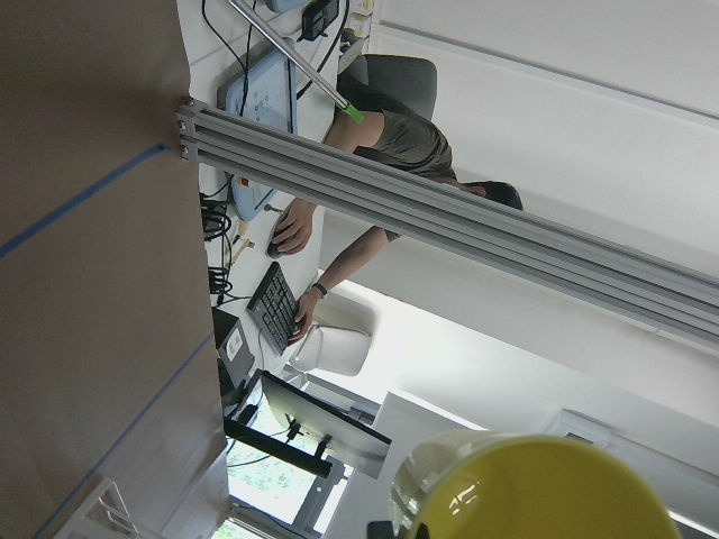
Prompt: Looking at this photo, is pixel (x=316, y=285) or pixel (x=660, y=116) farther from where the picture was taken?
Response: Pixel (x=660, y=116)

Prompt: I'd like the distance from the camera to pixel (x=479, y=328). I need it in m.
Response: About 2.42m

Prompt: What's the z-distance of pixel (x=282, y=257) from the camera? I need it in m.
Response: About 1.36m

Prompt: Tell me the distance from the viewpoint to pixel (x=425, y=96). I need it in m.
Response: About 1.82m

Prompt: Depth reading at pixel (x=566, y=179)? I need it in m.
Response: About 2.51m

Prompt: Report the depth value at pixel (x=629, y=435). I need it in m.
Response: About 2.46m

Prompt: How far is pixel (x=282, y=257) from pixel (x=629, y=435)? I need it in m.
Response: About 2.00m

